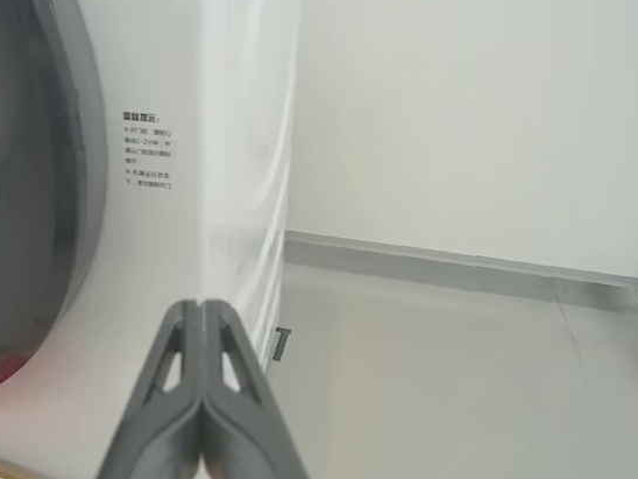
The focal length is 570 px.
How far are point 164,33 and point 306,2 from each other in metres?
0.68

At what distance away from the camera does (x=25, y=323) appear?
1.154 feet

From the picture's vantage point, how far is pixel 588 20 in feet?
3.04

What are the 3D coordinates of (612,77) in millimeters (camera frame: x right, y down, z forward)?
(403, -223, 952)

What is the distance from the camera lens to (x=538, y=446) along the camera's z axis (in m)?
0.79

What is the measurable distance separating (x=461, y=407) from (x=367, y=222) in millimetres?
378

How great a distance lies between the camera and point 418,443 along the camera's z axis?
0.77m

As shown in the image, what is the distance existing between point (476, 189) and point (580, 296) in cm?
29.3

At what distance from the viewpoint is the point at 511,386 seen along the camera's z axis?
2.933 ft

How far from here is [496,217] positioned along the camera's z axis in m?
1.05

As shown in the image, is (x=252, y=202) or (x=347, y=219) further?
(x=347, y=219)

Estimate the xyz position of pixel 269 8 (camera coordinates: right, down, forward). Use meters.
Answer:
(-0.044, -0.192, 0.508)

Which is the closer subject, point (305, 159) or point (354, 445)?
point (354, 445)

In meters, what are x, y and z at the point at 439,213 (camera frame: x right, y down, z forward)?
(0.196, -0.040, 1.065)

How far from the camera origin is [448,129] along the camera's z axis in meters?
1.01

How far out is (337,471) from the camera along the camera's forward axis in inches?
28.04

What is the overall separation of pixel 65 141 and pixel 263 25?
22.4 cm

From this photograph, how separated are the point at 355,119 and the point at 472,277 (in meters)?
0.39

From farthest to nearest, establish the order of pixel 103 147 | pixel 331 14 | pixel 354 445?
pixel 331 14, pixel 354 445, pixel 103 147

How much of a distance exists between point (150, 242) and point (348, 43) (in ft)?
2.27

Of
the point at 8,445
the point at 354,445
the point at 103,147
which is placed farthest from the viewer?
the point at 354,445

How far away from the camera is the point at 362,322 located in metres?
1.02

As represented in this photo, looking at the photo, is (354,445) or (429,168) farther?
(429,168)
